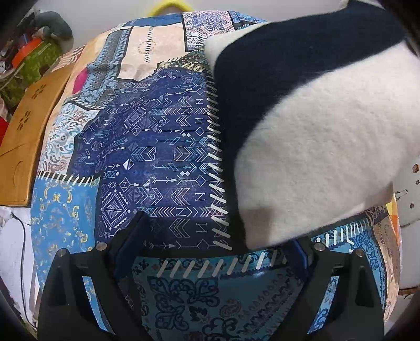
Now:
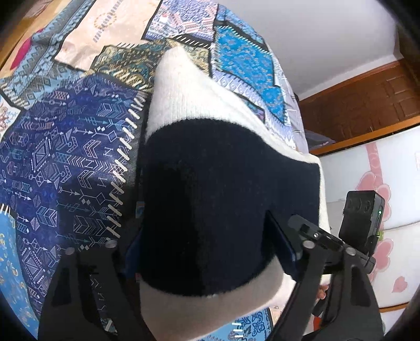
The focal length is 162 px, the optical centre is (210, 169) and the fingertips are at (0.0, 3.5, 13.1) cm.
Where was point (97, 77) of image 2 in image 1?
[169, 69]
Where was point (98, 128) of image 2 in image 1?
[186, 89]
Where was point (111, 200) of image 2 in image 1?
[209, 131]
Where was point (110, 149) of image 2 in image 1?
[201, 99]
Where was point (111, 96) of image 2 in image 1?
[188, 74]
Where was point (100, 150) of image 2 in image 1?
[192, 101]
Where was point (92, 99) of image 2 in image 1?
[172, 78]
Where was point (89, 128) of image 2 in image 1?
[179, 91]
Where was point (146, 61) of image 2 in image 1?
[200, 59]
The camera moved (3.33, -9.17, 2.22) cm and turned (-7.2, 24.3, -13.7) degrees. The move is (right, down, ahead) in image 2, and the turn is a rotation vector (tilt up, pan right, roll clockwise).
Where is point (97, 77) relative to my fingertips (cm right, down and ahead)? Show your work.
Match in image 1: (169, 69)
Lens distortion: noticeable, but triangulation still works here
Without the rotation = (169, 69) rotated by (7.2, -24.3, 13.7) degrees = (112, -6)
Disparity in y = -6 - 77 = -83 px
Pixels from centre = -6 - 169 = -175 px
Depth = (focal length * move down - pixels from centre * move ahead) / disparity = (162 * (-9.17) - (-175) * 2.22) / (-83) = (-1485.54 - (-388.5)) / (-83) = -1097.04 / (-83) = 13.2 cm
Right of the camera ≈ -13.4 cm
Down from the camera ≈ -10.9 cm
Offset = (right, down, depth) - fingertips = (-13.4, -10.9, 13.2) - (0.0, 3.5, 13.1) = (-13.4, -14.4, 0.1) cm
Between the fingers? no
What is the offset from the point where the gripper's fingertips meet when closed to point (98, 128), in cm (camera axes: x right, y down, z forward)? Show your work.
Match in image 1: (186, 89)
Lens distortion: noticeable, but triangulation still works here
Without the rotation = (186, 89) rotated by (7.2, -24.3, 13.7) degrees = (130, 33)
Disparity in y = 33 - 128 = -95 px
Pixels from centre = 33 - 169 = -136 px
Depth = (focal length * move down - pixels from centre * move ahead) / disparity = (162 * (-9.17) - (-136) * 2.22) / (-95) = (-1485.54 - (-301.92)) / (-95) = -1183.62 / (-95) = 12.5 cm
Right of the camera ≈ -10.8 cm
Down from the camera ≈ -3.9 cm
Offset = (right, down, depth) - fingertips = (-10.8, -3.9, 12.5) - (0.0, 3.5, 13.1) = (-10.8, -7.4, -0.6) cm
Between the fingers? no
